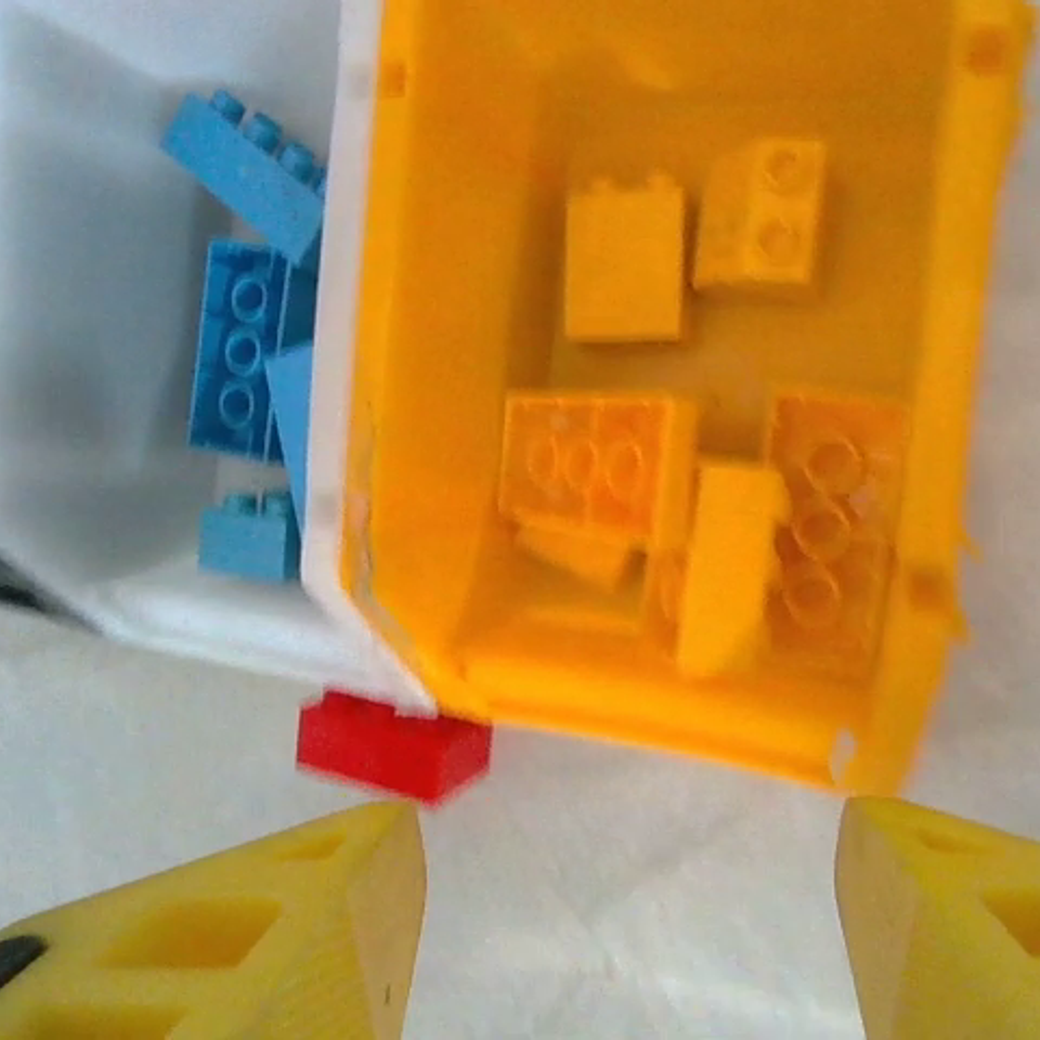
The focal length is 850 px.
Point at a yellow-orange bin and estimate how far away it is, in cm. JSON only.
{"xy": [419, 434], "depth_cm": 18.8}
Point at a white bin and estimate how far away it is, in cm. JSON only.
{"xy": [126, 326], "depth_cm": 24.9}
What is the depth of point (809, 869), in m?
0.231
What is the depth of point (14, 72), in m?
0.210
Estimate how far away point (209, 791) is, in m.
0.302
